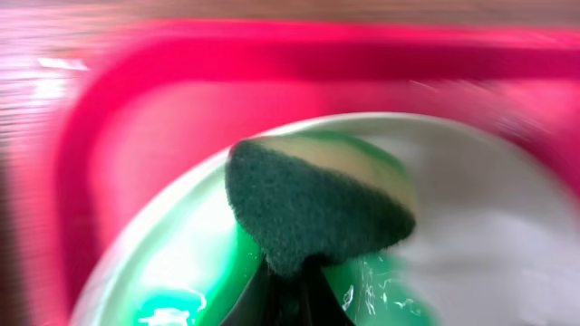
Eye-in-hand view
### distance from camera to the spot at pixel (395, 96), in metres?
Around 0.109 meters.

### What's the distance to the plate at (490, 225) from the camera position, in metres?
Depth: 0.117 meters.

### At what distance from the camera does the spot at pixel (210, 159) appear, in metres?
It's roughly 0.103 meters from the lens.

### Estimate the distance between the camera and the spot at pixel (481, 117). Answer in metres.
It's 0.114 meters away.

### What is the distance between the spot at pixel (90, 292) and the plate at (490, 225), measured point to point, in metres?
About 0.152 meters.

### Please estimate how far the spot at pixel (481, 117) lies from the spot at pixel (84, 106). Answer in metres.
Somewhere around 0.143 meters.

